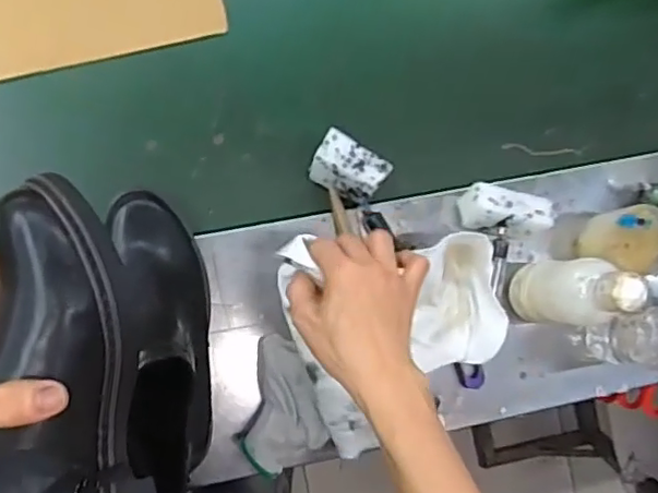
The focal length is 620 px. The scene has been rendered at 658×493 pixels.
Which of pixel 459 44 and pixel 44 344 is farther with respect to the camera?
pixel 459 44

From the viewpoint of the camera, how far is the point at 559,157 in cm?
70.9

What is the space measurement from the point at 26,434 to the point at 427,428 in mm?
244

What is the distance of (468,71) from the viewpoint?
2.271 ft

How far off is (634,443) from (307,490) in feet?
2.095

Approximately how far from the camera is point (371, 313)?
431 mm

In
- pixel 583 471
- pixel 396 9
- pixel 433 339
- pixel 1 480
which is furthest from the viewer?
pixel 583 471

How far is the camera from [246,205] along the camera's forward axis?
24.03 inches

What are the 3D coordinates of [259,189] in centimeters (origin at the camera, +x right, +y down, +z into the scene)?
(-7.0, -5.5, 61.8)

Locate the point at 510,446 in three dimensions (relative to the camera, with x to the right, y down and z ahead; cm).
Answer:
(41.7, 47.1, 148.8)

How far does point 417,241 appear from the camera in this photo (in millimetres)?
620

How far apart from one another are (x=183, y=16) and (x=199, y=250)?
240 mm

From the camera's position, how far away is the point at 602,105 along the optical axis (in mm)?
718

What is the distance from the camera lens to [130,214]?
0.518m

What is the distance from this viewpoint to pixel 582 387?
0.658 m

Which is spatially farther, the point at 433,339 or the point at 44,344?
the point at 433,339

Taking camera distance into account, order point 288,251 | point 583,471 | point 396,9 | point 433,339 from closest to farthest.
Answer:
point 288,251
point 433,339
point 396,9
point 583,471

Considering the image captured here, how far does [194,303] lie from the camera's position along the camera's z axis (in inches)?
20.50

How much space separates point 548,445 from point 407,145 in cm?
109.8

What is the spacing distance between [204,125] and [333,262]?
0.251m

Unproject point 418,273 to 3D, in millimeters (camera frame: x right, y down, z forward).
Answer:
(64, 21, 477)

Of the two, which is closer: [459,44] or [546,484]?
[459,44]

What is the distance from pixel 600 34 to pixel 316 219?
0.365 m
